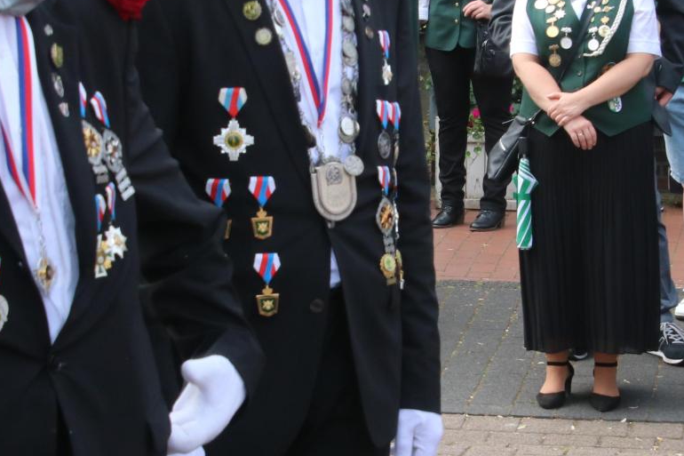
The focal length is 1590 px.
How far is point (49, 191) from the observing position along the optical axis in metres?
2.31

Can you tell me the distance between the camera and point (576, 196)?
20.5 feet

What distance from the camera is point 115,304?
7.83 ft

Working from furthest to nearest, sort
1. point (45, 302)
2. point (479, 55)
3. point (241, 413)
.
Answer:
point (479, 55), point (241, 413), point (45, 302)

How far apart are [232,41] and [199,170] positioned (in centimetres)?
25

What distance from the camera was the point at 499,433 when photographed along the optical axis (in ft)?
20.0

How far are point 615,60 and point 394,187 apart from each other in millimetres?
3269

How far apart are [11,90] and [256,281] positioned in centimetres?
79

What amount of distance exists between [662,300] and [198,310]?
180 inches

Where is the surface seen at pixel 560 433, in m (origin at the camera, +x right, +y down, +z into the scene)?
(0.83, 0.77, 6.07)

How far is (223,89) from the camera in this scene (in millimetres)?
2949

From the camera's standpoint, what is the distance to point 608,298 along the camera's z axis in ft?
20.4

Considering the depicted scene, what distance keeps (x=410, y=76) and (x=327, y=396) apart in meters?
0.68

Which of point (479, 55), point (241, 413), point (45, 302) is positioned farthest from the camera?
point (479, 55)

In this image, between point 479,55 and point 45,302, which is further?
point 479,55

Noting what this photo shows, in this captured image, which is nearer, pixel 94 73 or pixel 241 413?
pixel 94 73

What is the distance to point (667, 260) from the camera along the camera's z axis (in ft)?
23.5

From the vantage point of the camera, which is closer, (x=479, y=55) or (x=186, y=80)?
(x=186, y=80)

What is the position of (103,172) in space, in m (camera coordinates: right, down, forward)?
(-0.35, -0.08, 2.37)

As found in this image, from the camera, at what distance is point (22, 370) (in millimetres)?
2250

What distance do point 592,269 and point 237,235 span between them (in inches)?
138

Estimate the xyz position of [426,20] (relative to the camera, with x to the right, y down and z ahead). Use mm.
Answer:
(498, -1217, 9302)

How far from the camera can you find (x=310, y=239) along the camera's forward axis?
2962mm
